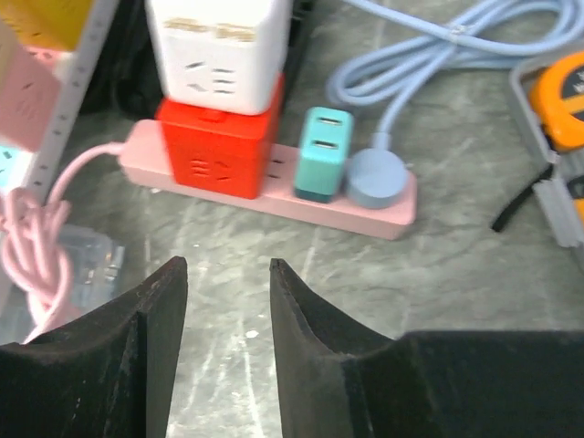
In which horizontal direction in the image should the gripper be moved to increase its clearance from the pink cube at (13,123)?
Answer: right
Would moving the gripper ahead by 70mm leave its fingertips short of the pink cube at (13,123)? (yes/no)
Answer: yes
